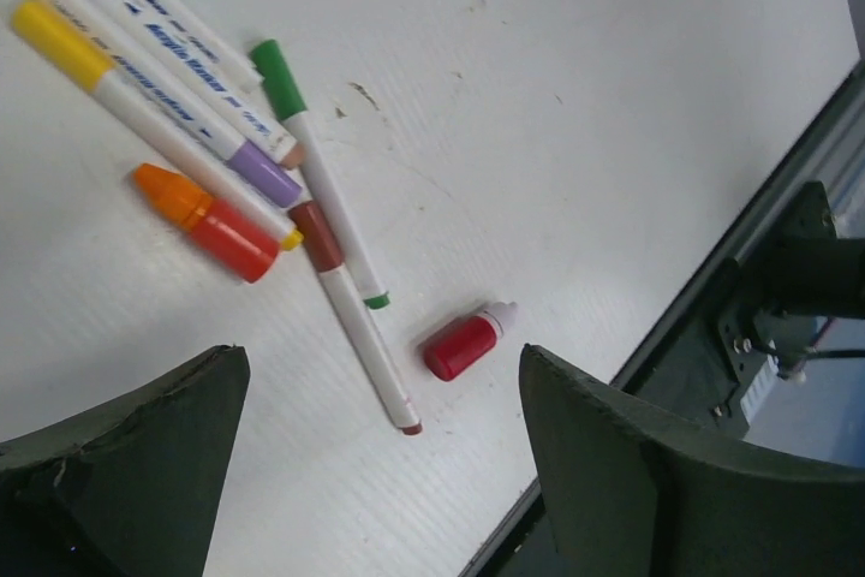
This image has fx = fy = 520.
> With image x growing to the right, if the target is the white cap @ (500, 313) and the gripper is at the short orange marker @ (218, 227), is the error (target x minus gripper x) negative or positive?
Positive.
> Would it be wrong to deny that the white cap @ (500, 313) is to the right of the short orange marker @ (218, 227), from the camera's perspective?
Yes.
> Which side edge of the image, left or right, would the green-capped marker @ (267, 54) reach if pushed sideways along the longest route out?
Right.
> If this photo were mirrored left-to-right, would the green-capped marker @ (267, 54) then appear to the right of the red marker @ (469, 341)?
Yes.
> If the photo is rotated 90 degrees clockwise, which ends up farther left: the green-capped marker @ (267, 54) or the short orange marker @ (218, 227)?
The short orange marker.
